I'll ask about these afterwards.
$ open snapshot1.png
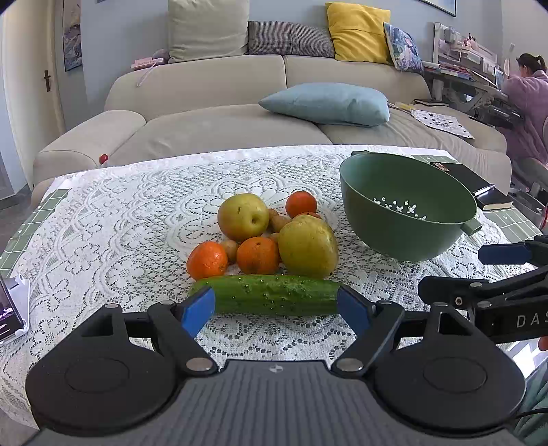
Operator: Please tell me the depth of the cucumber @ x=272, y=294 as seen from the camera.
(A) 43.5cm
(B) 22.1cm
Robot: B
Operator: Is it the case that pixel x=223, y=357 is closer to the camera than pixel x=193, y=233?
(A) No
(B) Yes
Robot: B
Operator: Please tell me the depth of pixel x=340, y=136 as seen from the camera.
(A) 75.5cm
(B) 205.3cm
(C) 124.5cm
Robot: A
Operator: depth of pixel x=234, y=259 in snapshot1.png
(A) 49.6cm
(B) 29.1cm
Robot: B
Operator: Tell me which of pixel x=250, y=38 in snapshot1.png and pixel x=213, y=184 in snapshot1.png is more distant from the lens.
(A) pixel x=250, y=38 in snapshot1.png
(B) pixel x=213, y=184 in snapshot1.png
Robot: A
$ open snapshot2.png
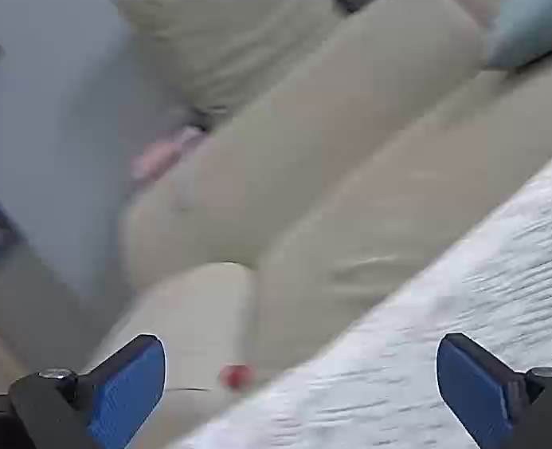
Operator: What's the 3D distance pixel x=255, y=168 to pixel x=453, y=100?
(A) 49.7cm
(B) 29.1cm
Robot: A
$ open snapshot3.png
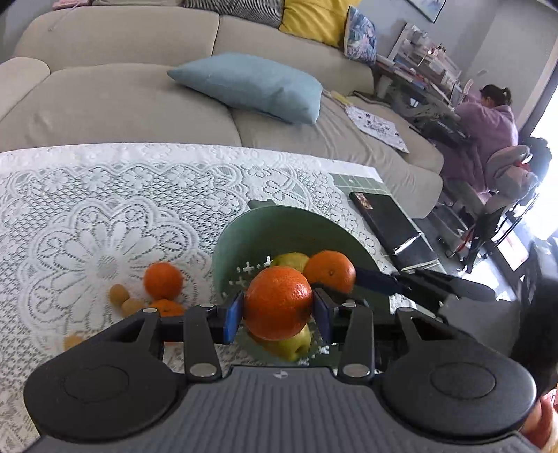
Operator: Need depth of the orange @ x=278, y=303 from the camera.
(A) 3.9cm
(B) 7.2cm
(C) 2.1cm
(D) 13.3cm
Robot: D
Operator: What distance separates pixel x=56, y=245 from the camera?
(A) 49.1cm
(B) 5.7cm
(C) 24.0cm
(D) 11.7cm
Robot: C
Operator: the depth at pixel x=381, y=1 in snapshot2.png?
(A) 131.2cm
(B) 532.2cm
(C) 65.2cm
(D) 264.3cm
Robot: A
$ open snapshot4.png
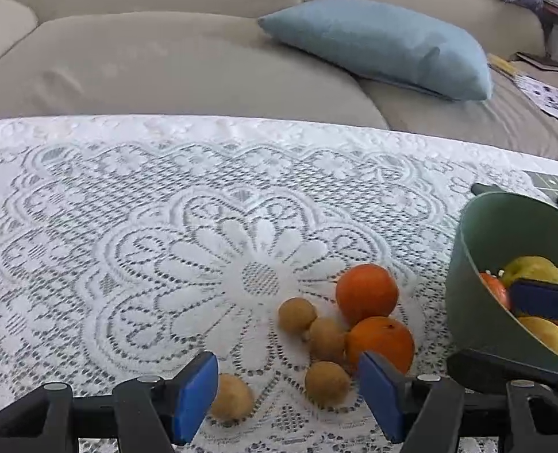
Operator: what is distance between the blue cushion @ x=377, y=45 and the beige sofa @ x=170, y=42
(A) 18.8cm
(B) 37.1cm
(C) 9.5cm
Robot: B
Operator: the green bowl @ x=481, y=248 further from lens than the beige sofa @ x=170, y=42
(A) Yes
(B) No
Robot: B
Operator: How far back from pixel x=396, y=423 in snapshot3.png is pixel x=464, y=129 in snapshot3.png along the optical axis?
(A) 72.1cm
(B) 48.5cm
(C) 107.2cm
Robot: C
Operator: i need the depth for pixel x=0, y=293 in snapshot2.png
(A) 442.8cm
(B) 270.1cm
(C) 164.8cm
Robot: B
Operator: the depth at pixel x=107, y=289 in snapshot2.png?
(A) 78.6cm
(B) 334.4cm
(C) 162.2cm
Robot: C
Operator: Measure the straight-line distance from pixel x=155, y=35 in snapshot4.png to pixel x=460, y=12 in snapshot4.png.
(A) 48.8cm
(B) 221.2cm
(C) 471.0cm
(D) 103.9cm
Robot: D
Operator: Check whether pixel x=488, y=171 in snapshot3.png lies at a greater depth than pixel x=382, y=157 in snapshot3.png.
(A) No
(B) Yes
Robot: B
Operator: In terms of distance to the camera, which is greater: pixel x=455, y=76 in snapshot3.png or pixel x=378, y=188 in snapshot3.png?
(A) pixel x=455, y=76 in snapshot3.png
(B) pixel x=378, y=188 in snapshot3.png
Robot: A
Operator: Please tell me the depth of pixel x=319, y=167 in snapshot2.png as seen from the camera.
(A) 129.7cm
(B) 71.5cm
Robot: A
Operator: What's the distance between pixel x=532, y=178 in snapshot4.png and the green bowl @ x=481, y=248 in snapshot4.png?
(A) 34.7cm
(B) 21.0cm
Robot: A
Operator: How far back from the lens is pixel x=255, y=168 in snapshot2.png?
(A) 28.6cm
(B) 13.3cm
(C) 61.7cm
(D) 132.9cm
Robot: D
